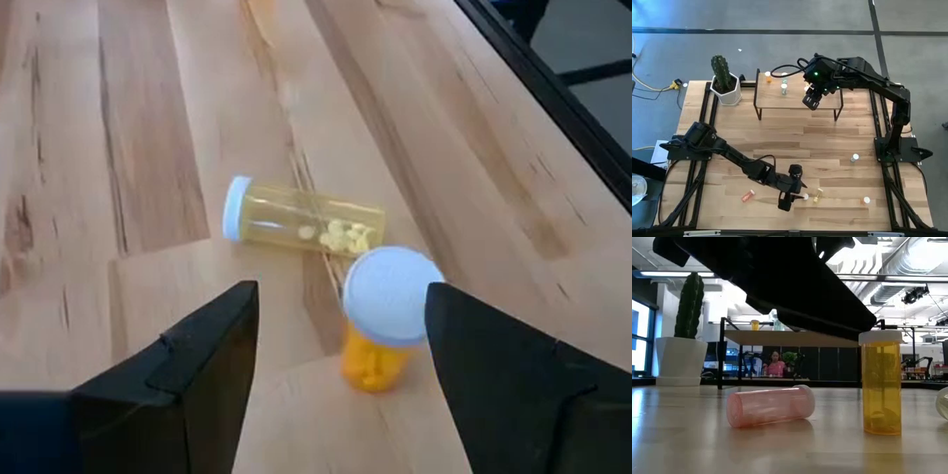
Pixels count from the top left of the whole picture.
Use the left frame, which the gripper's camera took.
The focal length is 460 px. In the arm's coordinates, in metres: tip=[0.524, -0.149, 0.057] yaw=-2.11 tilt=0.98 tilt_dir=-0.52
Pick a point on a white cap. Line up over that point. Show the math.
White cap: at (387, 319)
Spot straight below the gripper: (350, 312)
Gap right in the picture ~ 0.009 m
Gap up in the picture ~ -0.002 m
Picture right, in the arm's axes = (cos(yaw), sin(yaw)) = (cos(-2.11), sin(-2.11)) = (-0.513, -0.858)
Picture up, in the arm's axes = (-sin(yaw), cos(yaw)) = (0.858, -0.513)
Move = gap right * picture right + gap up * picture up = 0.009 * (-0.513, -0.858) + (-0.002) * (0.858, -0.513) = (-0.006, -0.007) m
Target = tip + move = (0.524, -0.149) + (-0.006, -0.007) = (0.518, -0.156) m
Length of the move = sqrt((-0.006)**2 + (-0.007)**2) = 0.009 m
Lined up to begin with (within 0.02 m)? 0.009 < 0.02, so yes
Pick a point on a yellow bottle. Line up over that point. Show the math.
Yellow bottle: at (300, 222)
Spot straight below the gripper: (350, 312)
Gap right in the picture ~ -0.016 m
Gap up in the picture ~ 0.068 m
Picture right, in the arm's axes = (cos(yaw), sin(yaw)) = (cos(-2.11), sin(-2.11)) = (-0.513, -0.858)
Picture up, in the arm's axes = (-sin(yaw), cos(yaw)) = (0.858, -0.513)
Move = gap right * picture right + gap up * picture up = -0.016 * (-0.513, -0.858) + 0.068 * (0.858, -0.513) = (0.067, -0.021) m
Target = tip + move = (0.524, -0.149) + (0.067, -0.021) = (0.591, -0.170) m
Length of the move = sqrt(0.067**2 + (-0.021)**2) = 0.070 m
Lined up to begin with (within 0.02 m)? 0.070 >= 0.02, so no
